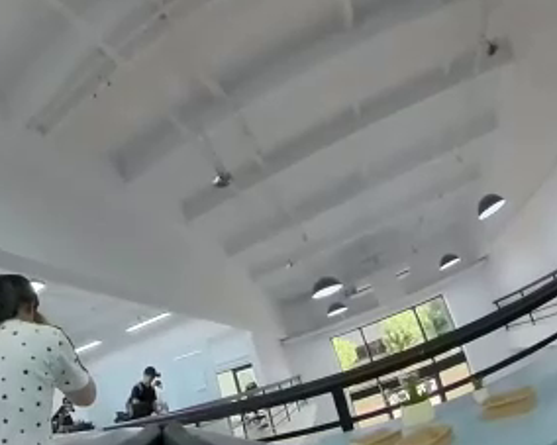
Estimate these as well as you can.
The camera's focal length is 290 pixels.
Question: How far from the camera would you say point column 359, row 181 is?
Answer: about 549cm

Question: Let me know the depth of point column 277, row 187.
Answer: about 482cm

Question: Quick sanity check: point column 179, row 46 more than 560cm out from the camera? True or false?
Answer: false

